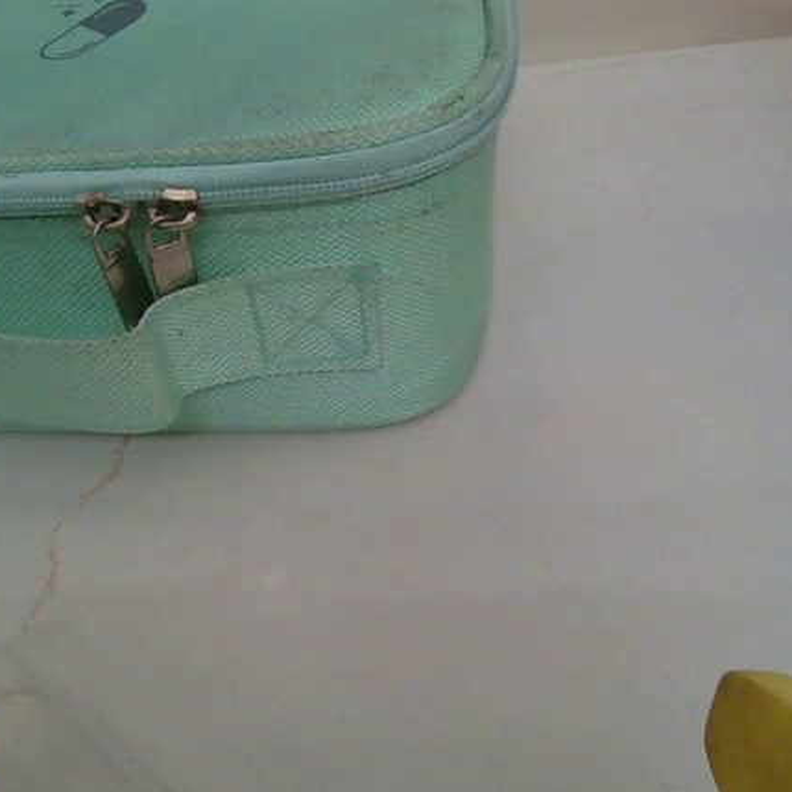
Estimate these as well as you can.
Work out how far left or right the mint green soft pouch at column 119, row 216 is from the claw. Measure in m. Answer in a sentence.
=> The off-center distance of the mint green soft pouch at column 119, row 216 from the gripper centerline is 0.049 metres to the left.
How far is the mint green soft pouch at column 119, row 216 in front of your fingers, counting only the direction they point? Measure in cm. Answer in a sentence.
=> The approach-axis offset between the TCP and the mint green soft pouch at column 119, row 216 is 9.6 centimetres.
